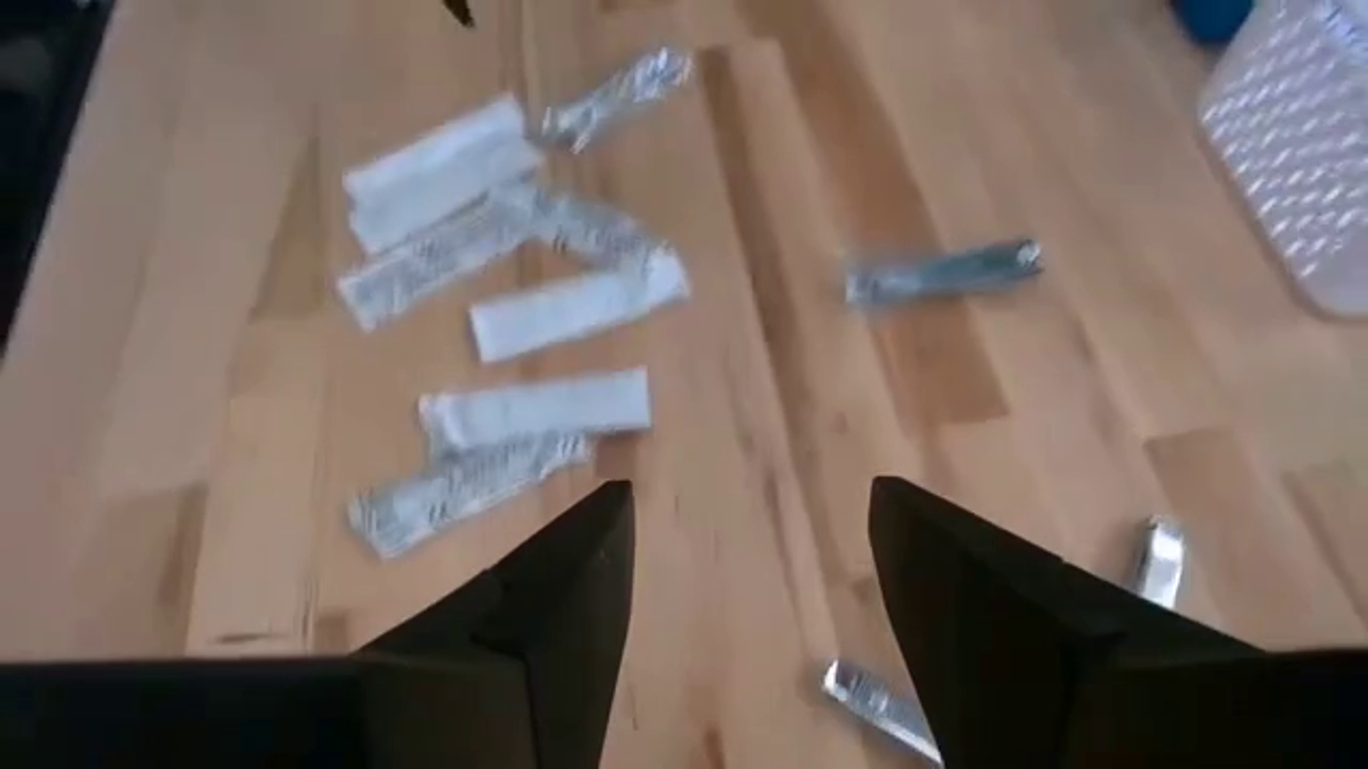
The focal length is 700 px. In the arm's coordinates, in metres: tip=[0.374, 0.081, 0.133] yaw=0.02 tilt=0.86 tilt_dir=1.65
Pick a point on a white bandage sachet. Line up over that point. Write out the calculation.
White bandage sachet: at (595, 404)
Where the gripper would land: (758, 641)
Offset right in the image ≈ -0.060 m
Offset up in the image ≈ 0.087 m
Image right, in the arm's axes = (cos(yaw), sin(yaw)) = (cos(0.02), sin(0.02)) = (1.000, 0.020)
Image up, in the arm's axes = (-sin(yaw), cos(yaw)) = (-0.020, 1.000)
Move = offset right · image right + offset up · image up = -0.060 · (1.000, 0.020) + 0.087 · (-0.020, 1.000) = (-0.062, 0.086) m
Goal = tip + move = (0.374, 0.081) + (-0.062, 0.086) = (0.312, 0.167) m
Length of the move = √((-0.062)² + 0.086²) = 0.106 m
Lined up before moving (within 0.02 m)? 0.106 ≥ 0.02, so no
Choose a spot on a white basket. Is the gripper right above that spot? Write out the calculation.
White basket: at (1285, 103)
Where the gripper would land: (758, 641)
Offset right in the image ≈ 0.218 m
Offset up in the image ≈ 0.197 m
Image right, in the arm's axes = (cos(yaw), sin(yaw)) = (cos(0.02), sin(0.02)) = (1.000, 0.020)
Image up, in the arm's axes = (-sin(yaw), cos(yaw)) = (-0.020, 1.000)
Move = offset right · image right + offset up · image up = 0.218 · (1.000, 0.020) + 0.197 · (-0.020, 1.000) = (0.214, 0.201) m
Goal = tip + move = (0.374, 0.081) + (0.214, 0.201) = (0.588, 0.282) m
Length of the move = √(0.214² + 0.201²) = 0.294 m
Lined up (within 0.02 m)? 0.294 ≥ 0.02, so no
